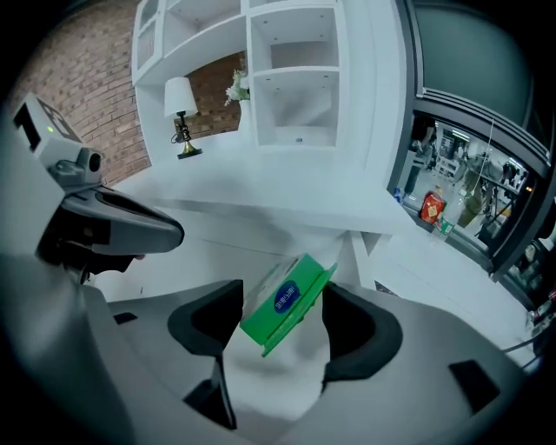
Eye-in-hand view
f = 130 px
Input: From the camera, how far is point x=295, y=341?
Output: 144 mm
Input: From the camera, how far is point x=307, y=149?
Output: 381 mm
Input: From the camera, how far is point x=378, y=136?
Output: 398 mm
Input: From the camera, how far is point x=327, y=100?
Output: 478 mm
